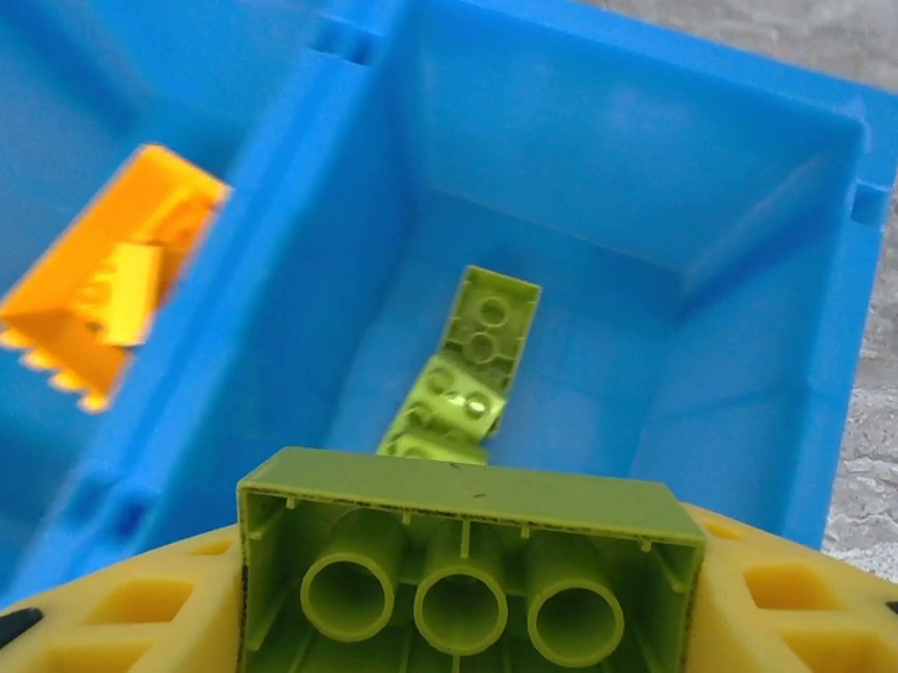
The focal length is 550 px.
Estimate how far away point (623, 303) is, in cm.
24.7
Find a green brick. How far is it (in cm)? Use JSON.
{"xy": [413, 567], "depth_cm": 8.3}
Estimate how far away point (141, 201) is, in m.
0.24
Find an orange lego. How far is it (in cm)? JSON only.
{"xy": [89, 297], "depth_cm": 23.6}
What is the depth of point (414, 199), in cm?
23.8
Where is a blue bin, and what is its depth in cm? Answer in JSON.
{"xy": [688, 188], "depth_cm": 19.3}
